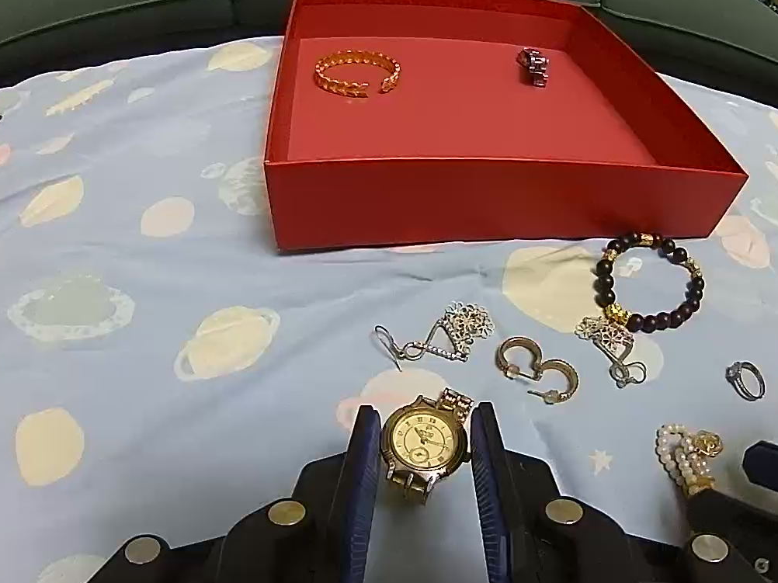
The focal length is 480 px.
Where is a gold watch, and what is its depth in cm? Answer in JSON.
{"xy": [425, 434], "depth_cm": 11.8}
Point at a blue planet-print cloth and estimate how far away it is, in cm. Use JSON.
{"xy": [84, 354], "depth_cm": 16.5}
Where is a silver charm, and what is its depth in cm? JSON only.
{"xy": [602, 332], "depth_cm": 20.3}
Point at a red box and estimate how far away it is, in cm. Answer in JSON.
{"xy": [597, 178], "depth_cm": 20.0}
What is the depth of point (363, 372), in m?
0.180
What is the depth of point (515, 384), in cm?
18.4
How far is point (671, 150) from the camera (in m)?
0.275
